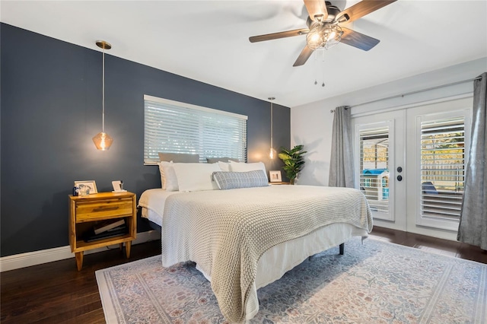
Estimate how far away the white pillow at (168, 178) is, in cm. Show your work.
Edges: (166, 161), (170, 191)
Actual span: about 39.9 cm
Apparent span = sqrt((170 - 166)^2 + (191 - 161)^2) = 30 px
Focal length: about 210 px
Distance = focal length * actual span / apparent span = 210 * 39.9 / 30 = 279.3 cm
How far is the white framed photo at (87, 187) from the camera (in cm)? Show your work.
Edges: (74, 186), (96, 185)
Actual span: about 25.8 cm
Apparent span = sqrt((96 - 74)^2 + (186 - 185)^2) = 22 px
Distance = focal length * actual span / apparent span = 210 * 25.8 / 22 = 246.3 cm
